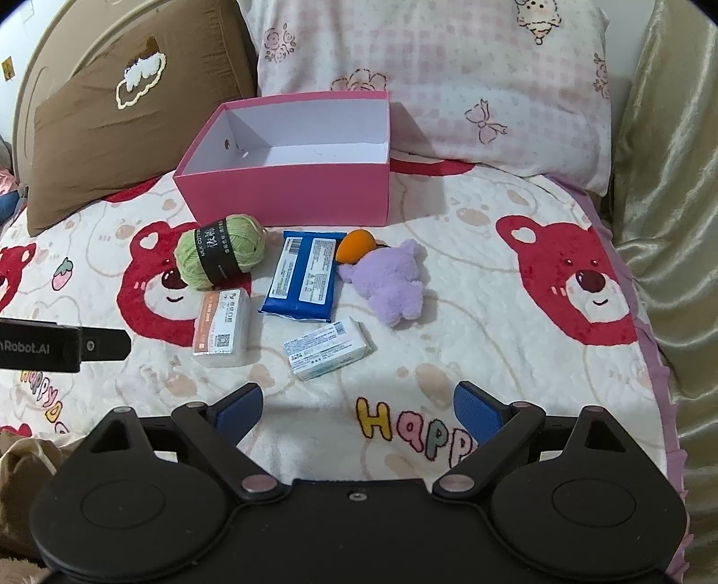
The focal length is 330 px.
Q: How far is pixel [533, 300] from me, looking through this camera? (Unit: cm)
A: 36.4
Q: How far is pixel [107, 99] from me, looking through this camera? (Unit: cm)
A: 42.7
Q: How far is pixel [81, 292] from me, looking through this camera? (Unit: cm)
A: 41.2
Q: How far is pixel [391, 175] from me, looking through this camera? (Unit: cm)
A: 48.8
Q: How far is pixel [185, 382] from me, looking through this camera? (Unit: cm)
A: 33.0
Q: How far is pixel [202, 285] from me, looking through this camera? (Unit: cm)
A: 38.6
